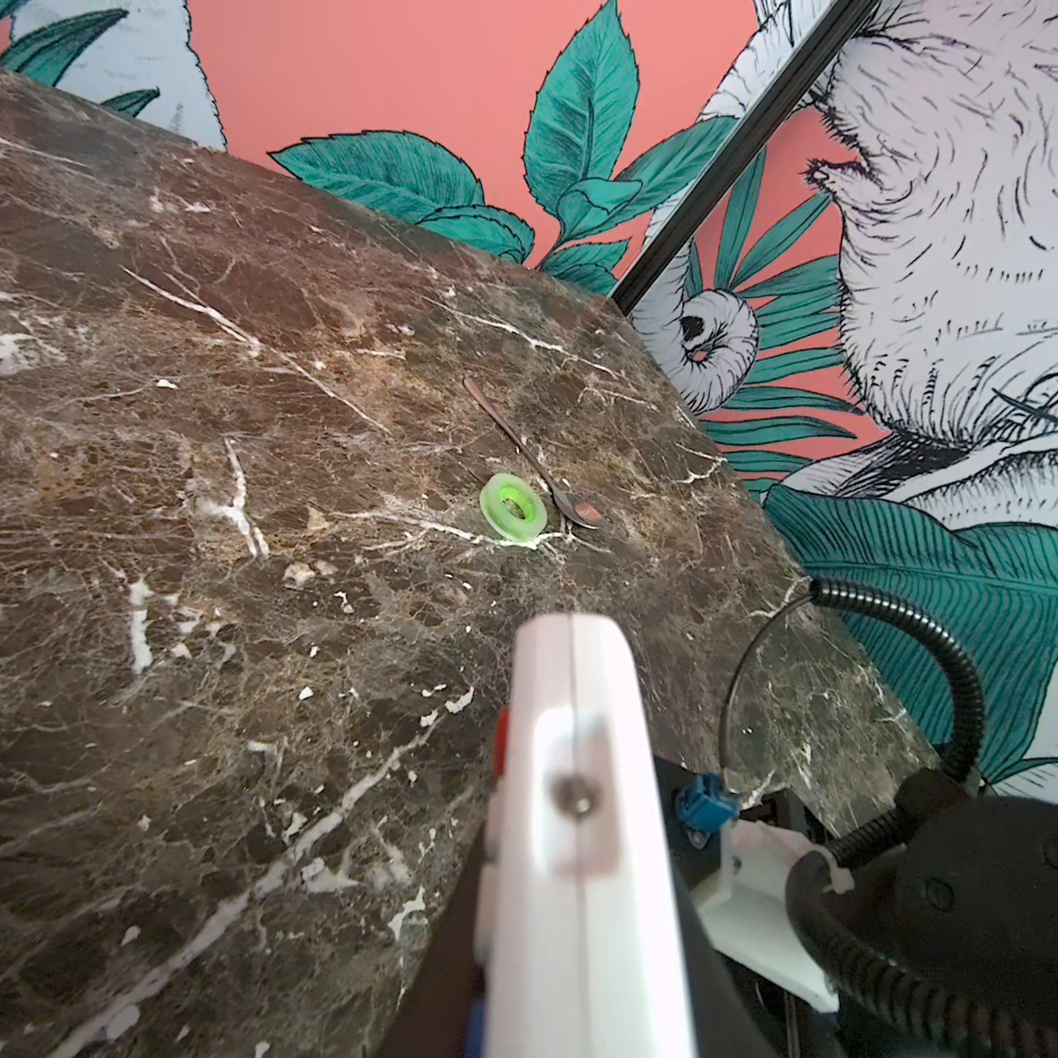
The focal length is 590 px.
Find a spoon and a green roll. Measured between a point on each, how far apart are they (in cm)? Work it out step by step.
Spoon: pixel (578, 512), depth ≈ 47.7 cm
Green roll: pixel (514, 509), depth ≈ 43.9 cm
Gap across the image ≈ 4.9 cm
Depth gap = 47.7 - 43.9 = 3.8 cm
Straight-line distance = √(gap across the image² + depth gap²) = √(4.9² + 3.8²) = 6.2 cm
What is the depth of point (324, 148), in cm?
56.5
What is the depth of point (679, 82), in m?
0.716
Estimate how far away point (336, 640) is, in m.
0.290
